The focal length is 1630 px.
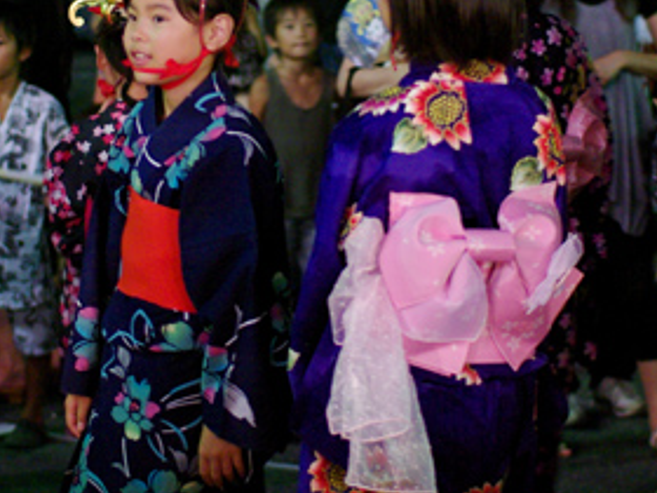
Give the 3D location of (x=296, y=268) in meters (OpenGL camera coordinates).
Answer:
(-0.13, -0.09, -6.76)

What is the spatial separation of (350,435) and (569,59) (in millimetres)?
1490

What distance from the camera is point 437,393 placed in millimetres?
2887

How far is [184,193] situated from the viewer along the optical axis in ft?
10.5

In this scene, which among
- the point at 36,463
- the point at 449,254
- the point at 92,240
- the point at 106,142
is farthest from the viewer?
the point at 36,463

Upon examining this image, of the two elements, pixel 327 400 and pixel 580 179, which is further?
pixel 580 179

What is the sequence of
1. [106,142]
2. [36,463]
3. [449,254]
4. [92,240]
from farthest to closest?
[36,463] → [106,142] → [92,240] → [449,254]

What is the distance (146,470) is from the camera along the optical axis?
3219 millimetres

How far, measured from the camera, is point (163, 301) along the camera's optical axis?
322 cm

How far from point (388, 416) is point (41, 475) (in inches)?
118

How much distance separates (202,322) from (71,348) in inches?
14.8

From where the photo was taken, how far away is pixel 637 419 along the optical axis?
6343 mm

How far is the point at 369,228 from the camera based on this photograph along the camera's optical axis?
2.82 metres

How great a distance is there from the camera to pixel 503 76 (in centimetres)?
293

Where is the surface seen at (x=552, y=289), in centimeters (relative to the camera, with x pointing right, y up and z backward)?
(38, -7, -285)

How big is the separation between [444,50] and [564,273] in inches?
17.3

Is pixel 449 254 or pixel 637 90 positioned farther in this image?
pixel 637 90

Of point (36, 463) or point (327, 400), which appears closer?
point (327, 400)

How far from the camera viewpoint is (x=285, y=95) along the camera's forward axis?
6.63m

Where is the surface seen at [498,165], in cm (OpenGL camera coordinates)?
(30, 14, -287)

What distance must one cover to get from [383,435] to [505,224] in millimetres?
417

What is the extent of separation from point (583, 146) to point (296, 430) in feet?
4.77

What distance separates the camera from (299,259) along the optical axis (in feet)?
21.9
